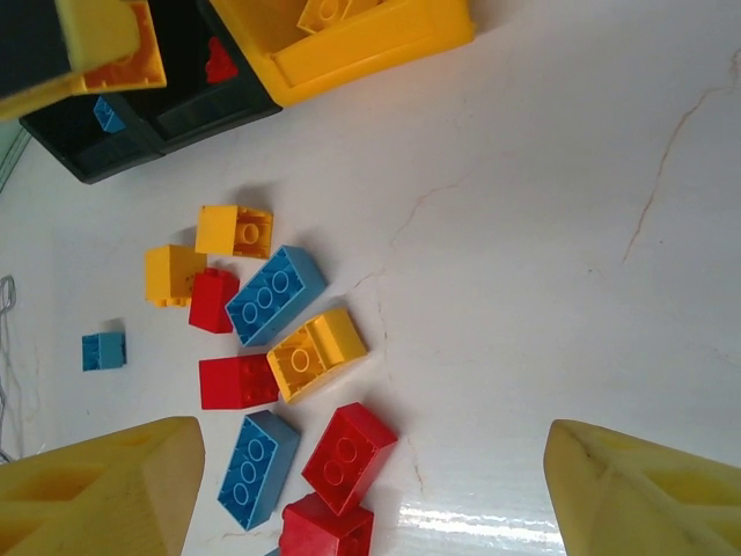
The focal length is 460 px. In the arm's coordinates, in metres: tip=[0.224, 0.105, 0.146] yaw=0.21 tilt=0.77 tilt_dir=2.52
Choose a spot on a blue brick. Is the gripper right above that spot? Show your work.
Blue brick: at (290, 283)
Where the gripper would land: (536, 372)
Error right in the image ≈ -0.133 m
Error up in the image ≈ 0.044 m
Image right, in the arm's axes = (cos(yaw), sin(yaw)) = (cos(0.21), sin(0.21)) = (0.978, 0.208)
Image up, in the arm's axes = (-sin(yaw), cos(yaw)) = (-0.208, 0.978)
Move = error right · image right + error up · image up = -0.133 · (0.978, 0.208) + 0.044 · (-0.208, 0.978) = (-0.139, 0.015) m
Target = tip + move = (0.224, 0.105) + (-0.139, 0.015) = (0.085, 0.120) m
Distance to move = √((-0.139)² + 0.015²) = 0.140 m
Lined up (within 0.02 m)? 0.140 ≥ 0.02, so no
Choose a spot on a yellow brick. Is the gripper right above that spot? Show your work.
Yellow brick: at (307, 359)
Where the gripper would land: (536, 372)
Error right in the image ≈ -0.127 m
Error up in the image ≈ -0.001 m
Image right, in the arm's axes = (cos(yaw), sin(yaw)) = (cos(0.21), sin(0.21)) = (0.978, 0.208)
Image up, in the arm's axes = (-sin(yaw), cos(yaw)) = (-0.208, 0.978)
Move = error right · image right + error up · image up = -0.127 · (0.978, 0.208) + (-0.001) · (-0.208, 0.978) = (-0.124, -0.027) m
Target = tip + move = (0.224, 0.105) + (-0.124, -0.027) = (0.100, 0.078) m
Distance to move = √((-0.124)² + (-0.027)²) = 0.127 m
Lined up (within 0.02 m)? 0.127 ≥ 0.02, so no
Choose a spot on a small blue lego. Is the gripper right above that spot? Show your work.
Small blue lego: at (104, 350)
Where the gripper would land: (536, 372)
Error right in the image ≈ -0.352 m
Error up in the image ≈ -0.007 m (measured in the arm's xy plane; from this camera angle, the point appears above the landing spot)
Image right, in the arm's axes = (cos(yaw), sin(yaw)) = (cos(0.21), sin(0.21)) = (0.978, 0.208)
Image up, in the arm's axes = (-sin(yaw), cos(yaw)) = (-0.208, 0.978)
Move = error right · image right + error up · image up = -0.352 · (0.978, 0.208) + (-0.007) · (-0.208, 0.978) = (-0.343, -0.080) m
Target = tip + move = (0.224, 0.105) + (-0.343, -0.080) = (-0.119, 0.025) m
Distance to move = √((-0.343)² + (-0.080)²) = 0.352 m
Lined up (within 0.02 m)? 0.352 ≥ 0.02, so no
